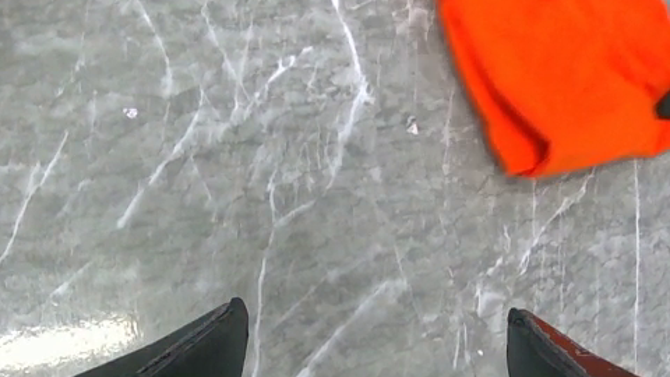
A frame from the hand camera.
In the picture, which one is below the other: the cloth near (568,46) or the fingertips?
the fingertips
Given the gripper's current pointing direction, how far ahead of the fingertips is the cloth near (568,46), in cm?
32.4 centimeters
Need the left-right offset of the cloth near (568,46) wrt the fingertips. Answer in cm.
right: 13.8 centimeters
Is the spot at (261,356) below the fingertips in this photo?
yes
